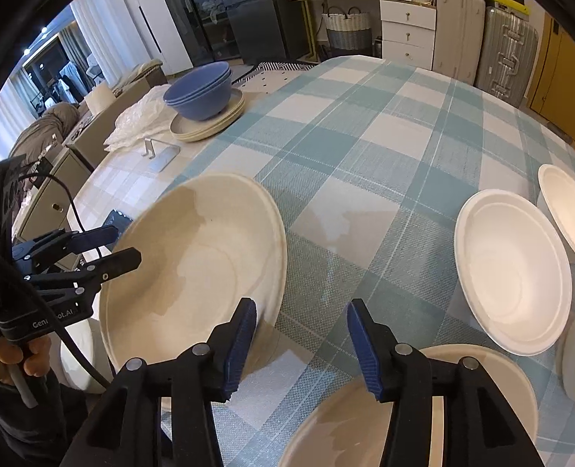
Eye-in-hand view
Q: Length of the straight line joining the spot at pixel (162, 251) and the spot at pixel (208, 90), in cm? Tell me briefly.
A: Somewhere around 39.9 centimeters.
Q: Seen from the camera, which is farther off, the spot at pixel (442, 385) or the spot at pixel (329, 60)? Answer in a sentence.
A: My answer is the spot at pixel (329, 60).
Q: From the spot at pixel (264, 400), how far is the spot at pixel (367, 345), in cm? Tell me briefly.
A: ~12.3 centimeters
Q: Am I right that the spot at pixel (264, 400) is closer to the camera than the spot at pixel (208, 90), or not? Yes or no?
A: Yes.
